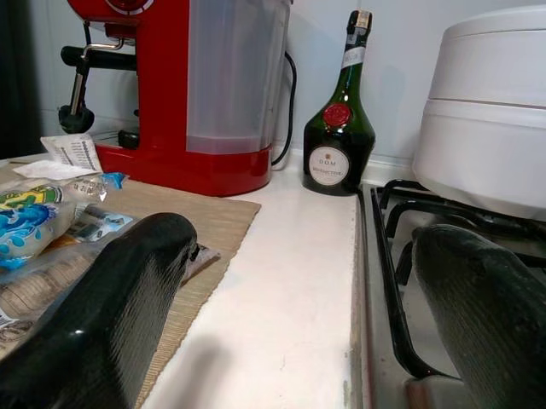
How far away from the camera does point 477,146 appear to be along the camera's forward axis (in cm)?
30.8

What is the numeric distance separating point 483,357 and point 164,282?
70 mm

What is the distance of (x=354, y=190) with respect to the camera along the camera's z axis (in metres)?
0.481

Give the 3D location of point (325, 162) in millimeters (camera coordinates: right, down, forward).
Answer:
(70, -51, 459)

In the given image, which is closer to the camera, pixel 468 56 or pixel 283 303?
pixel 283 303

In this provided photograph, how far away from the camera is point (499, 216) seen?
330 mm

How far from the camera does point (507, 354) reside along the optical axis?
0.063 metres

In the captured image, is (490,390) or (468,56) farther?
(468,56)

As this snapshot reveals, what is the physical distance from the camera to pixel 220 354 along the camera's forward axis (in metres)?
0.171

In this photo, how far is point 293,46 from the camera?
52.9cm

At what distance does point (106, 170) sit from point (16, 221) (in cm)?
25.5

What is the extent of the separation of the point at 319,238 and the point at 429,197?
0.540 feet

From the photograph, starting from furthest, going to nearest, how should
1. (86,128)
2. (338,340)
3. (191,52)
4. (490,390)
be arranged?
(86,128) → (191,52) → (338,340) → (490,390)

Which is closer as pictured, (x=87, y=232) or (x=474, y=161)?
(x=87, y=232)

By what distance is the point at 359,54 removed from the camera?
447 millimetres

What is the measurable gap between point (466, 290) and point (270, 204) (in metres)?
0.341

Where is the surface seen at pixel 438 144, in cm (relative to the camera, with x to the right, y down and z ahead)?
(16.5, -5.6, 34.4)

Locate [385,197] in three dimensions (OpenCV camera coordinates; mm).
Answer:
(135, -4, 415)

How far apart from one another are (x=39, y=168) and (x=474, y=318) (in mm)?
462

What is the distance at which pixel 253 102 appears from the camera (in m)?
0.411

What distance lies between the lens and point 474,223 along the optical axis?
1.087 feet

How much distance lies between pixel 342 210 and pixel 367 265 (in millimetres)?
162

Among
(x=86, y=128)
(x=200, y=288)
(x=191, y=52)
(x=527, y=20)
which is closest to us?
(x=200, y=288)
